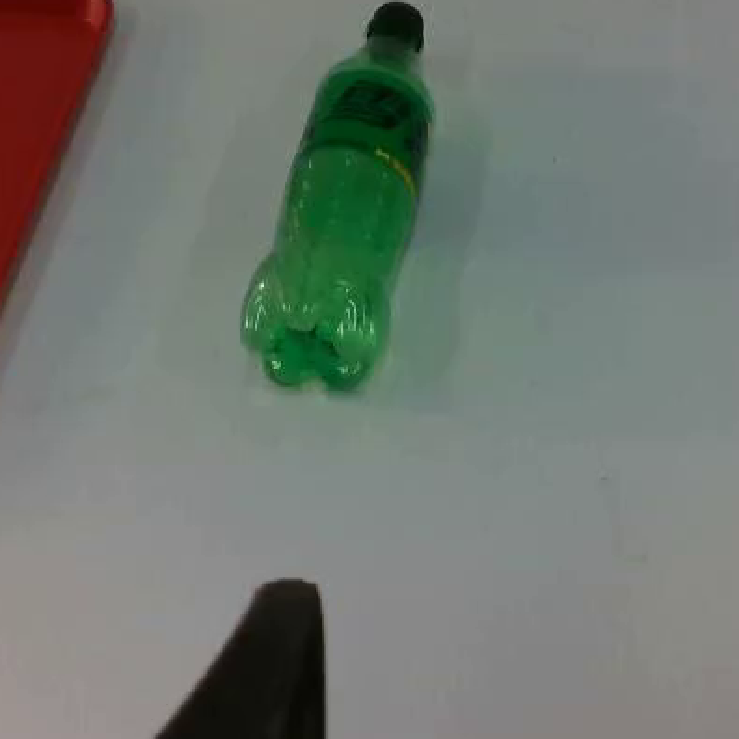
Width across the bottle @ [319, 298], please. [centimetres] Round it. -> 6 cm
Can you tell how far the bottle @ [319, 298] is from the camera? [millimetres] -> 464 mm
